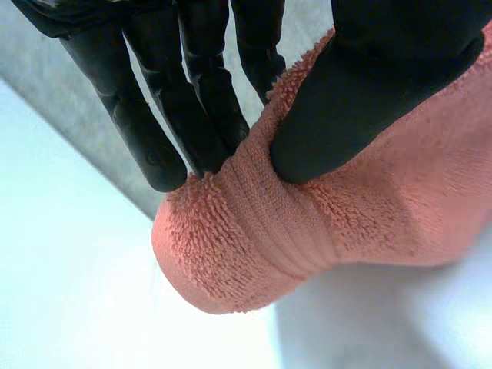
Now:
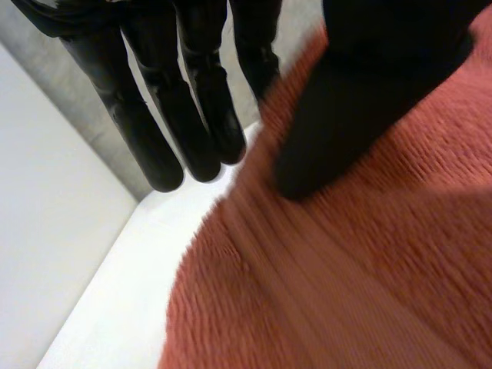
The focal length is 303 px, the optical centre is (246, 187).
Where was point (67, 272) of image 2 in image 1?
[139, 285]
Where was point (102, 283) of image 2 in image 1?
[163, 289]
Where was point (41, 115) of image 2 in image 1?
[92, 180]
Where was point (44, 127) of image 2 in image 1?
[97, 189]
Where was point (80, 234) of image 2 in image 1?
[137, 260]
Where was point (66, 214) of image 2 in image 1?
[127, 248]
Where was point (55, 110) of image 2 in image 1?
[97, 171]
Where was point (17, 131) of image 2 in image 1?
[87, 197]
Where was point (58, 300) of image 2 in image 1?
[140, 302]
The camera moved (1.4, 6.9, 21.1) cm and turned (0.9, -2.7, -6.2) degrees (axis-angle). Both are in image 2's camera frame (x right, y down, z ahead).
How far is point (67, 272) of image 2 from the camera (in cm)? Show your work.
Match in image 1: (139, 285)
Lens distortion: small
Without the rotation = (139, 285) rotated by (-0.9, 2.7, 6.2) degrees = (144, 277)
Disparity in x = 144 - 67 = 77 px
Pixels from centre = 144 - 246 = -102 px
Depth = (focal length · move right - pixels from centre · move ahead) / disparity = (303 · 1.4 - (-102) · 21.1) / 77 = (424.2 - (-2152.2)) / 77 = 2576.4 / 77 = 33.5 cm
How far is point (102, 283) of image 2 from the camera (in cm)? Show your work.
Match in image 1: (163, 289)
Lens distortion: small
Without the rotation = (163, 289) rotated by (-0.9, 2.7, 6.2) degrees = (167, 284)
Disparity in x = 167 - 102 = 65 px
Pixels from centre = 167 - 246 = -79 px
Depth = (focal length · move right - pixels from centre · move ahead) / disparity = (303 · 1.4 - (-79) · 21.1) / 65 = (424.2 - (-1666.9)) / 65 = 2091.1 / 65 = 32.2 cm
